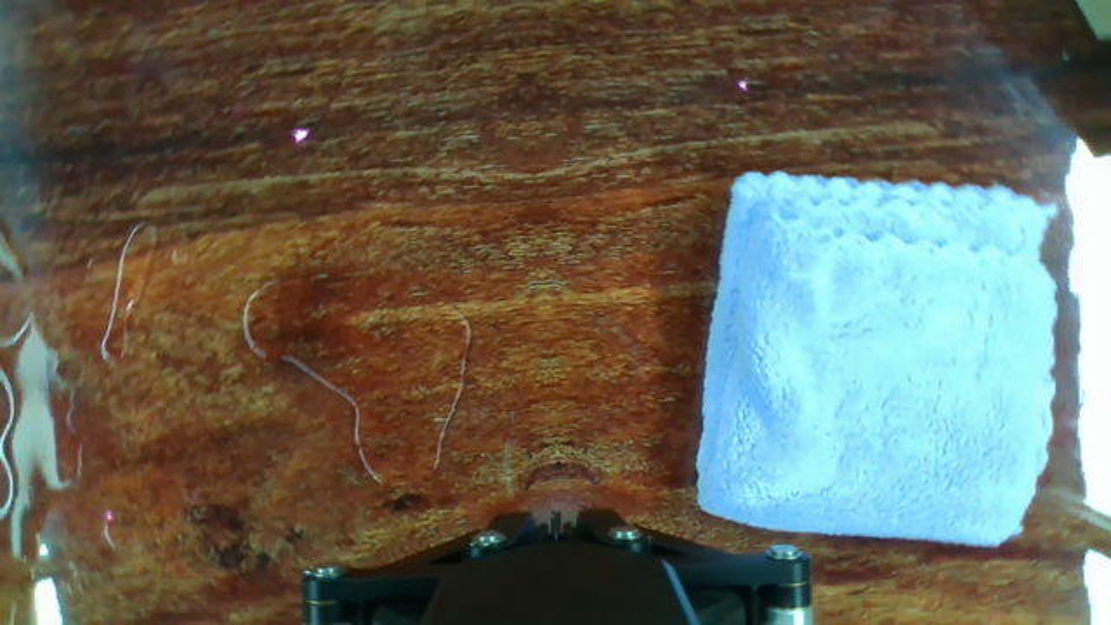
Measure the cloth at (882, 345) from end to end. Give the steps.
Physical size: about 15.8 cm
Edge pixels: (868, 535), (894, 185)
Apparent size = sqrt((894 - 868)^2 + (535 - 185)^2) = 351 px
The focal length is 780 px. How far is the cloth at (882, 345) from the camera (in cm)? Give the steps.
Distance = focal length * physical size / apparent size = 780 * 15.8 / 351 = 35.1 cm
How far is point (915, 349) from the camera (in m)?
0.344
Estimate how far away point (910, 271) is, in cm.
34.4
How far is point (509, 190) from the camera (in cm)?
37.6
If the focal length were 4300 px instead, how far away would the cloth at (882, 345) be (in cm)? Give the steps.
Distance = focal length * physical size / apparent size = 4300 * 15.8 / 351 = 193.6 cm
